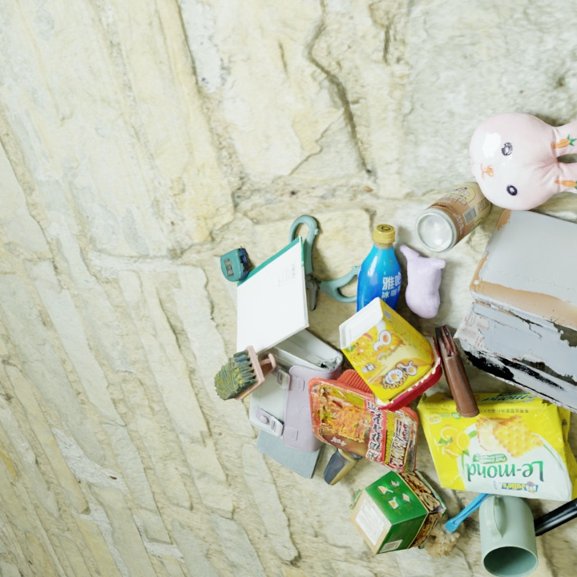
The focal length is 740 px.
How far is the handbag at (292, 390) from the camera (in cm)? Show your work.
Edge pixels: (309, 331), (278, 438)
True size ~ 19.1 cm
Size in pixels = sqrt((309 - 278)**2 + (438 - 331)**2) = 111 px
Depth = focal length * true size / size in pixels = 740 * 19.1 / 111 = 127.3 cm
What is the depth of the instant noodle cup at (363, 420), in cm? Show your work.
Edge pixels: (308, 392), (417, 433)
True size ~ 18.7 cm
Size in pixels = sqrt((417 - 308)**2 + (433 - 392)**2) = 116 px
Depth = focal length * true size / size in pixels = 740 * 18.7 / 116 = 119.3 cm
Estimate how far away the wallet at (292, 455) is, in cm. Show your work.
Edge pixels: (256, 444), (317, 463)
True size ~ 11.9 cm
Size in pixels = sqrt((317 - 256)**2 + (463 - 444)**2) = 64 px
Depth = focal length * true size / size in pixels = 740 * 11.9 / 64 = 137.6 cm
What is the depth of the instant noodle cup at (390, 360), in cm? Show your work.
Edge pixels: (358, 310), (420, 394)
True size ~ 14.8 cm
Size in pixels = sqrt((420 - 358)**2 + (394 - 310)**2) = 104 px
Depth = focal length * true size / size in pixels = 740 * 14.8 / 104 = 105.3 cm
